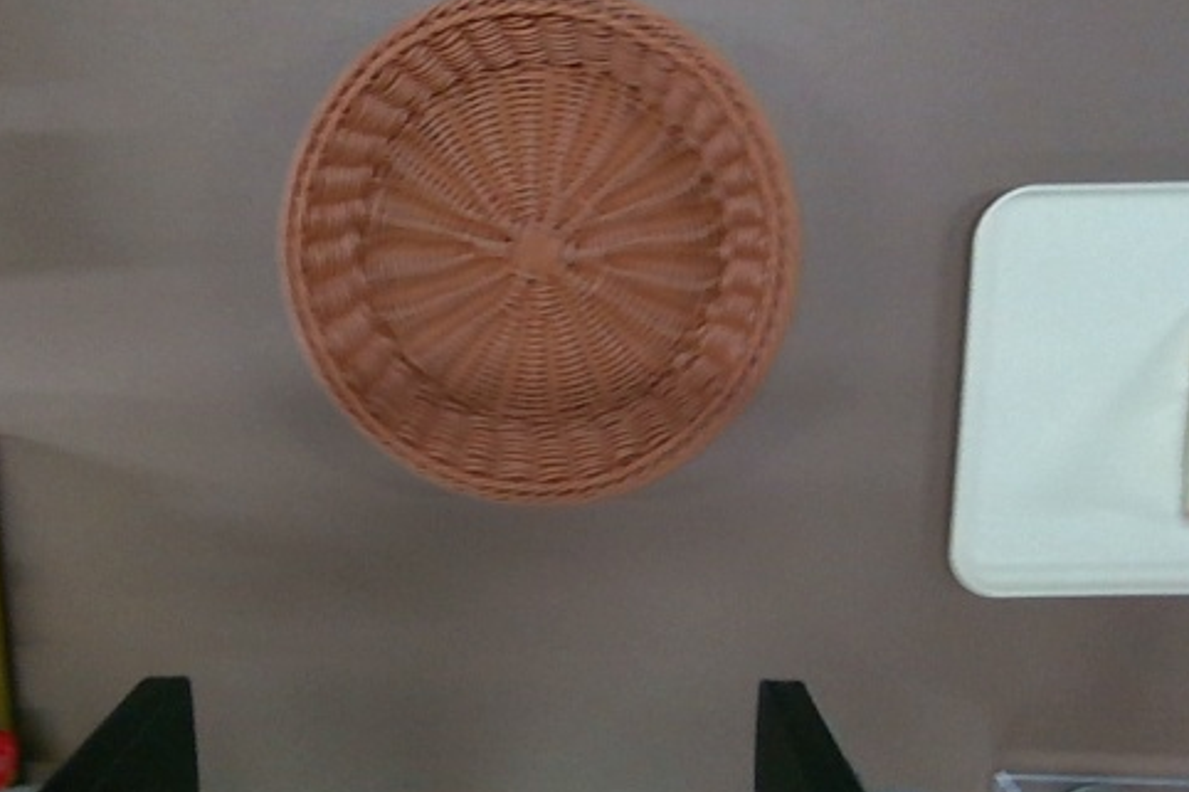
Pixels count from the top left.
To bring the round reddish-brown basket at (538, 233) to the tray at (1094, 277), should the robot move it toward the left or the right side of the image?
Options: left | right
right
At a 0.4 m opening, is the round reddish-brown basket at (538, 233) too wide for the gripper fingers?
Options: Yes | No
No
